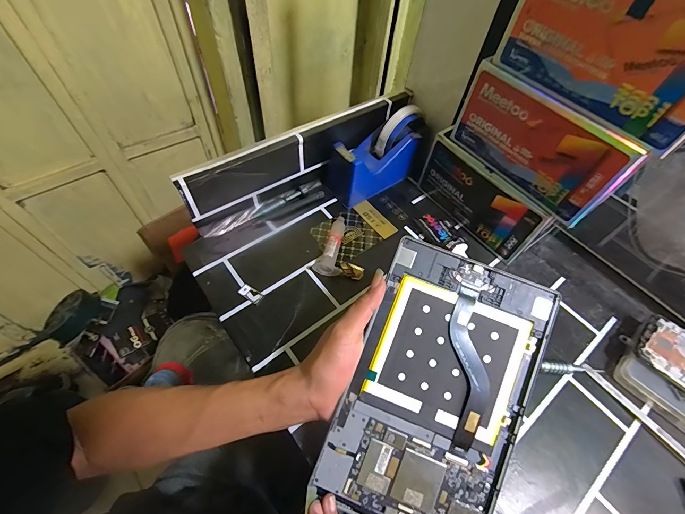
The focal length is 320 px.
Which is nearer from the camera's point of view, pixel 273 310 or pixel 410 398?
pixel 410 398

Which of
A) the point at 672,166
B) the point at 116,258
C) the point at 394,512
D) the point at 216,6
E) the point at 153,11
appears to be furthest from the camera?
the point at 116,258

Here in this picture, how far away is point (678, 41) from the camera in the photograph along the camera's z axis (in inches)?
8.90

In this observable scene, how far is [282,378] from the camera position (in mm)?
284

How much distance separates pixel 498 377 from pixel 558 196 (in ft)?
0.655

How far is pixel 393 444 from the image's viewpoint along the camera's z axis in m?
0.278

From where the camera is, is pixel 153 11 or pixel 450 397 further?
pixel 153 11

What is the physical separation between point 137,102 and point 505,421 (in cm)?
96.0

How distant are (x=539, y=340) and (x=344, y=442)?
19.1 centimetres

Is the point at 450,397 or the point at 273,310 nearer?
the point at 450,397

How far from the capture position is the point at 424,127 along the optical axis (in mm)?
466

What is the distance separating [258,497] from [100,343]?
797 mm

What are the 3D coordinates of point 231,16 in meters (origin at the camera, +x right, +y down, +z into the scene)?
(-0.221, -0.480, 0.647)

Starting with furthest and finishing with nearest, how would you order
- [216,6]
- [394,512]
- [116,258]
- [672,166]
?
1. [116,258]
2. [216,6]
3. [672,166]
4. [394,512]

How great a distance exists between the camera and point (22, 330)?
38.55 inches

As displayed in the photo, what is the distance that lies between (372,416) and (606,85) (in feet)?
1.116

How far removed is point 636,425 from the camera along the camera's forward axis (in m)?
0.329

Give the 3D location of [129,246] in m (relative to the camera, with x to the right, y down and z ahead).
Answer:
(-0.680, -0.035, 1.034)

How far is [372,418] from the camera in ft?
0.922

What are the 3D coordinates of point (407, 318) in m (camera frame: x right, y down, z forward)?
(0.058, 0.055, 0.291)

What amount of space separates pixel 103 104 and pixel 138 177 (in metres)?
0.202

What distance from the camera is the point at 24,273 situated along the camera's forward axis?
88.4 cm

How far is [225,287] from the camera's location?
38.5 centimetres
